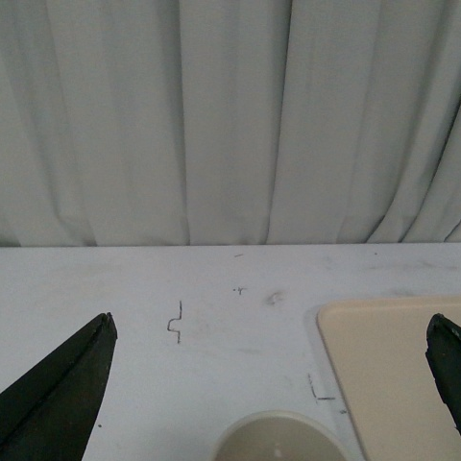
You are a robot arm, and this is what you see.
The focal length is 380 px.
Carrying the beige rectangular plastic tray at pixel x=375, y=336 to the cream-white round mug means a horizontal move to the left in the frame.
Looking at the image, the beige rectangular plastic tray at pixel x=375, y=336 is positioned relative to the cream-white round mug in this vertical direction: up.
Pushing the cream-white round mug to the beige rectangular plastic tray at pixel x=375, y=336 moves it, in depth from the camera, farther
